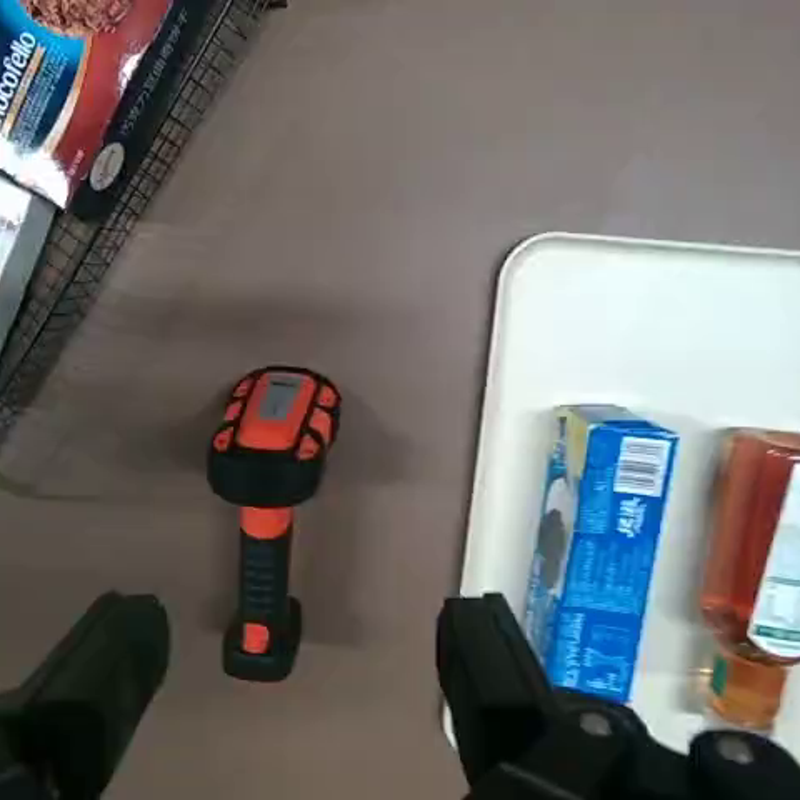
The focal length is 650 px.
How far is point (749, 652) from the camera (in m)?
0.39
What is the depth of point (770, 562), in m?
0.37
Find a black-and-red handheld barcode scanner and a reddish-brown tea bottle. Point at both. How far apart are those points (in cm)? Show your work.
Black-and-red handheld barcode scanner: at (275, 437), depth ≈ 37.2 cm
Reddish-brown tea bottle: at (785, 487), depth ≈ 36.6 cm
Difference in the image plane ≈ 29.4 cm
Depth difference = 37.2 − 36.6 = 0.6 cm
Distance = √(difference in the image plane² + depth difference²) = √(29.4² + 0.6²) = 29.4 cm
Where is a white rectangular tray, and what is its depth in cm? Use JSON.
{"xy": [700, 337], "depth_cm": 41.0}
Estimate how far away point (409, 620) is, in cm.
46.5
